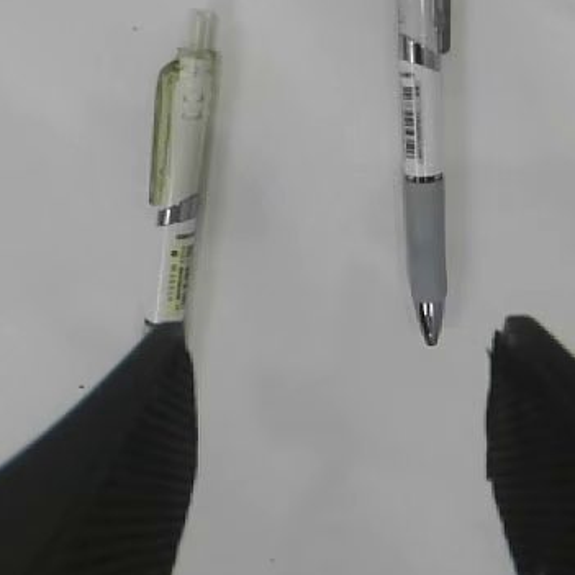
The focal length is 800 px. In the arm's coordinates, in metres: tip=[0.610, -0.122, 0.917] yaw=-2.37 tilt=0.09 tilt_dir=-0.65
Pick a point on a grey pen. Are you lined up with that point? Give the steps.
Grey pen: pixel (416, 123)
Where the gripper would land: (334, 120)
Offset right in the image ≈ 0.024 m
Offset up in the image ≈ 0.002 m
Image right, in the arm's axes = (cos(yaw), sin(yaw)) = (cos(-2.37), sin(-2.37)) = (-0.717, -0.697)
Image up, in the arm's axes = (-sin(yaw), cos(yaw)) = (0.697, -0.717)
Move = offset right × image right + offset up × image up = 0.024 × (-0.717, -0.697) + 0.002 × (0.697, -0.717) = (-0.016, -0.018) m
New position = tip + move = (0.610, -0.122) + (-0.016, -0.018) = (0.594, -0.140) m
Length of the move = √((-0.016)² + (-0.018)²) = 0.024 m
Lined up (within 0.02 m)? 0.024 ≥ 0.02, so no
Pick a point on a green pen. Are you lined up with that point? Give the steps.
Green pen: pixel (181, 164)
Where the gripper would land: (334, 120)
Offset right in the image ≈ -0.044 m
Offset up in the image ≈ -0.011 m
Image right, in the arm's axes = (cos(yaw), sin(yaw)) = (cos(-2.37), sin(-2.37)) = (-0.717, -0.697)
Image up, in the arm's axes = (-sin(yaw), cos(yaw)) = (0.697, -0.717)
Move = offset right × image right + offset up × image up = -0.044 × (-0.717, -0.697) + (-0.011) × (0.697, -0.717) = (0.024, 0.039) m
New position = tip + move = (0.610, -0.122) + (0.024, 0.039) = (0.634, -0.083) m
Length of the move = √(0.024² + 0.039²) = 0.046 m
Lined up (within 0.02 m)? 0.046 ≥ 0.02, so no
